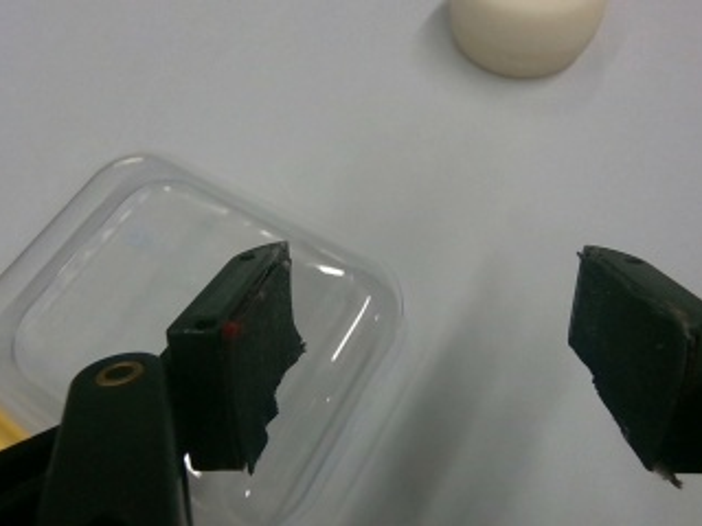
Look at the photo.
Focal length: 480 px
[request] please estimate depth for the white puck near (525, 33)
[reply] 18.3 centimetres
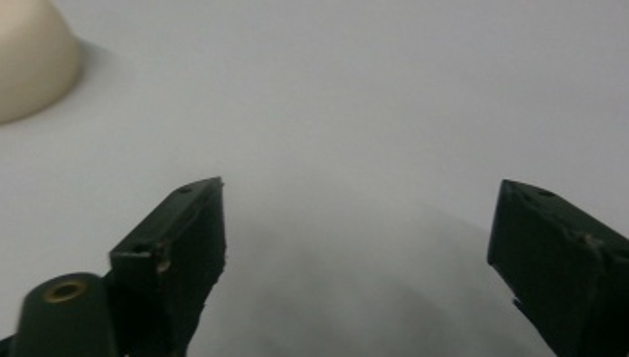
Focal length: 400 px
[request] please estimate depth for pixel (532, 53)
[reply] 20.6 centimetres
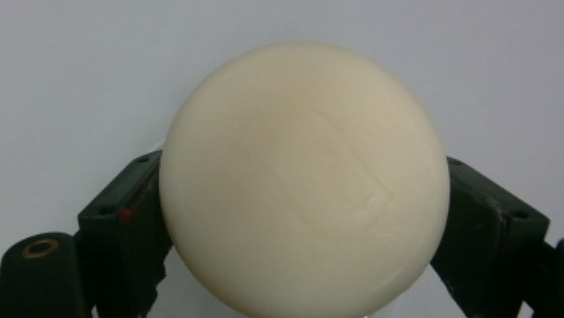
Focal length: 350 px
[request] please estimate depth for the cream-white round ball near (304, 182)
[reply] 6.7 centimetres
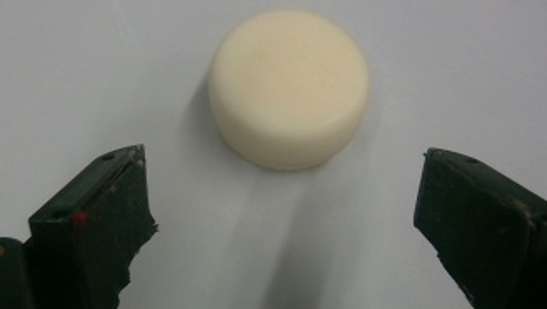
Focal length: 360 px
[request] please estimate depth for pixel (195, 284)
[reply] 14.3 centimetres
